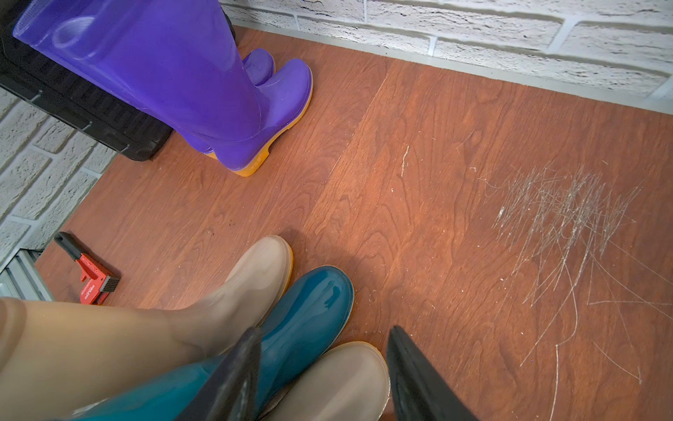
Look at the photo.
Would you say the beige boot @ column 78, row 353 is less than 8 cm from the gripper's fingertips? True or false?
false
